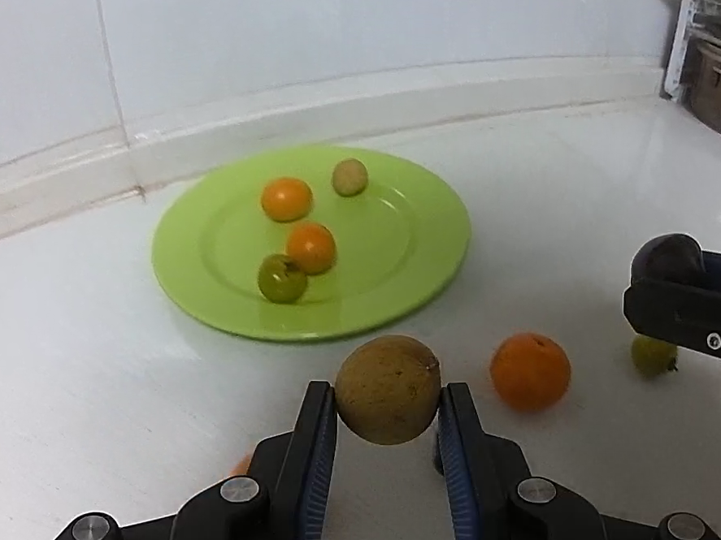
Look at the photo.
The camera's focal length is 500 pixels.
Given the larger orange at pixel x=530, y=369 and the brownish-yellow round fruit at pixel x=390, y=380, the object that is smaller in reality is the brownish-yellow round fruit.
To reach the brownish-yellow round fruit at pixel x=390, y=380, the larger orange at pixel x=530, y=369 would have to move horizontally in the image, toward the left.
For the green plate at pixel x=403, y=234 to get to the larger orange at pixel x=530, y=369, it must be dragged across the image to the right.
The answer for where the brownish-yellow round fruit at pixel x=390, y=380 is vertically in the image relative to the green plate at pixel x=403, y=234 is down.
